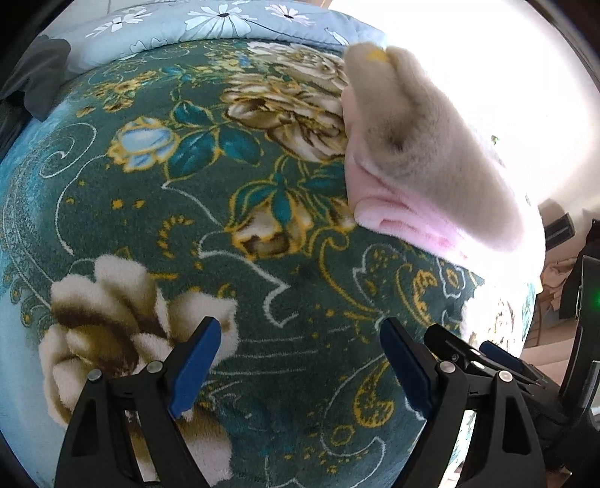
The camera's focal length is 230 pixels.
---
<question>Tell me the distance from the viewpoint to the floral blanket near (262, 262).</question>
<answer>0.149 m.</answer>
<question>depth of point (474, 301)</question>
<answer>0.209 m.</answer>
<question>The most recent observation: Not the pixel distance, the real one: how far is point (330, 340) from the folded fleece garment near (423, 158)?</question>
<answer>0.121 m.</answer>
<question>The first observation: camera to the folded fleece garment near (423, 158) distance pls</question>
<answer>0.096 m.</answer>
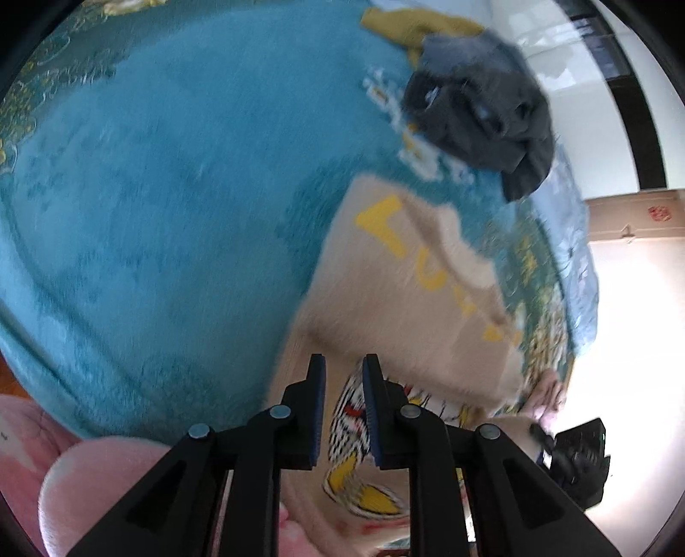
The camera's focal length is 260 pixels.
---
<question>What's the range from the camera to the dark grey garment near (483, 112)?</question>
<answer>0.255 m.</answer>
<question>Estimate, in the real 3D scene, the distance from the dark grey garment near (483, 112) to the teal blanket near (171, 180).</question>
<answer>0.374 m.</answer>
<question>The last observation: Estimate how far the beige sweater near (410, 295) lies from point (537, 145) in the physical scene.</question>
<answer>0.378 m.</answer>
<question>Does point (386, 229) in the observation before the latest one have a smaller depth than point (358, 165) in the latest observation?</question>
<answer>Yep.</answer>
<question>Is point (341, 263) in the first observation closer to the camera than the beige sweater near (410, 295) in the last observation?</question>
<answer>Yep.</answer>
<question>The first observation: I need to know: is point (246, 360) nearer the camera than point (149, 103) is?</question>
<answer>Yep.</answer>
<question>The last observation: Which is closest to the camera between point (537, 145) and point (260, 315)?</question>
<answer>Point (260, 315).</answer>
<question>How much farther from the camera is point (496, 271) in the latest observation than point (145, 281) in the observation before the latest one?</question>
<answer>0.247 m.</answer>
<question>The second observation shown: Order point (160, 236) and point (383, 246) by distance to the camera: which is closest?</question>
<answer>Point (160, 236).</answer>
